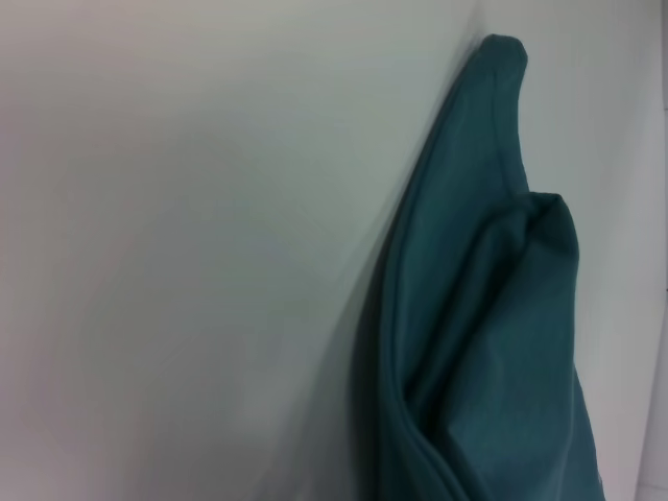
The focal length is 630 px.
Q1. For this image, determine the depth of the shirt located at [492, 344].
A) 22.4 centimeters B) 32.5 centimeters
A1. A) 22.4 centimeters

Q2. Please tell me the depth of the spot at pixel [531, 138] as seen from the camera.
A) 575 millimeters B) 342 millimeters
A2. B) 342 millimeters

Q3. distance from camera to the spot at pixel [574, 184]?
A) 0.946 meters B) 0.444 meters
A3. B) 0.444 meters

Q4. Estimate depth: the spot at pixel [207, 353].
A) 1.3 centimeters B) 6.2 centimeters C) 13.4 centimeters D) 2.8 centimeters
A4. C) 13.4 centimeters

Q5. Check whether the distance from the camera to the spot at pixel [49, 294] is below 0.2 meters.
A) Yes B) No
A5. A) Yes

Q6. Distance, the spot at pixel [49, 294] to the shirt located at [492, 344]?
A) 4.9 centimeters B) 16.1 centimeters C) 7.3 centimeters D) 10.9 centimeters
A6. B) 16.1 centimeters

